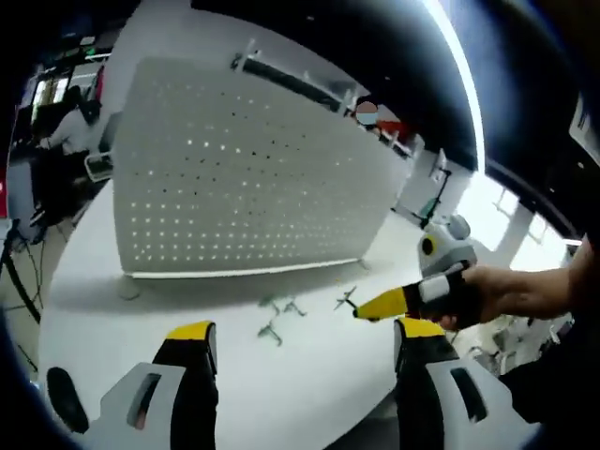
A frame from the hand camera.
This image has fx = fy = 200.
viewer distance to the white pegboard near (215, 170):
27 centimetres
